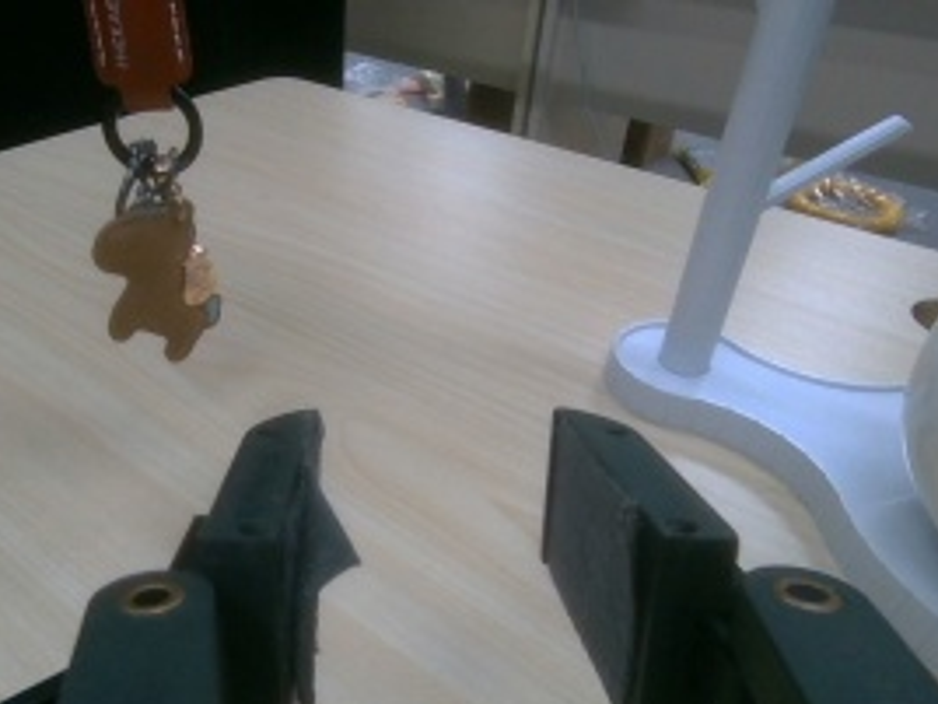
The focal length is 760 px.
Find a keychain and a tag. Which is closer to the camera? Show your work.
Keychain: at (148, 250), depth ≈ 21.9 cm
Tag: at (152, 50), depth ≈ 19.6 cm
Depths: 19.6 < 21.9
Answer: tag
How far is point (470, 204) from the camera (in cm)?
45.6
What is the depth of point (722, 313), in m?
0.28
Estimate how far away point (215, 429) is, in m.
0.29
